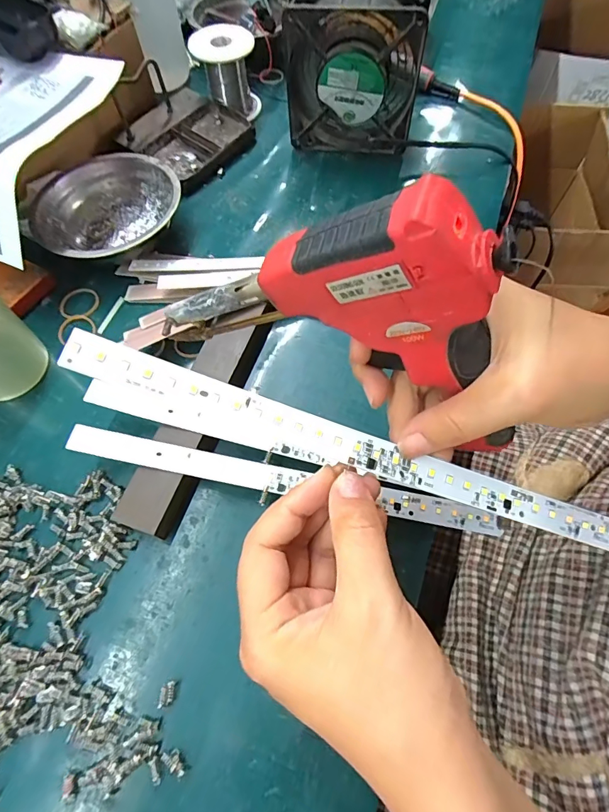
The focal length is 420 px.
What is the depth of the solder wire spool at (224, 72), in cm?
45.8
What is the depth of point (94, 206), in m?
0.364
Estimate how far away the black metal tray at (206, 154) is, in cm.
43.9
